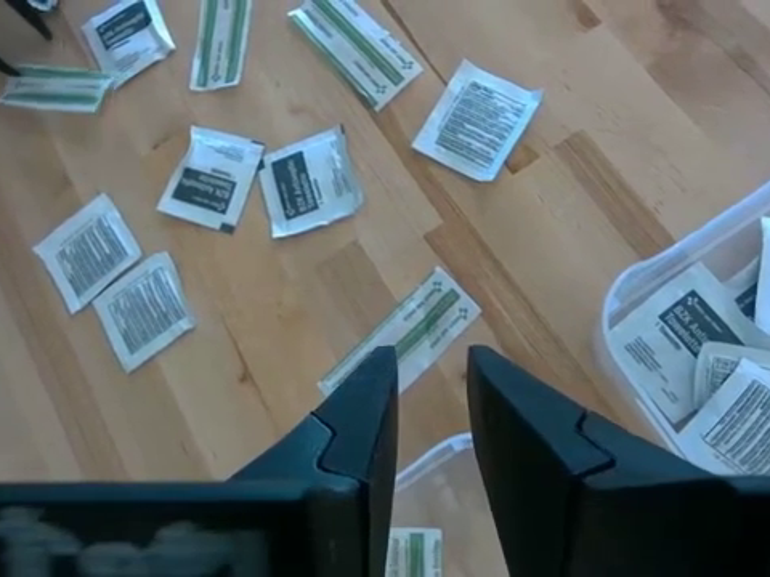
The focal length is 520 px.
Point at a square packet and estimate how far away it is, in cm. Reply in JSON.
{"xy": [206, 194], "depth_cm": 30.4}
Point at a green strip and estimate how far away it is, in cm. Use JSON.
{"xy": [393, 77], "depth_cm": 29.5}
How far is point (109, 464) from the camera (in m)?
0.289
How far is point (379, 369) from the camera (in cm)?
9.3
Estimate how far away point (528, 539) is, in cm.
7.5
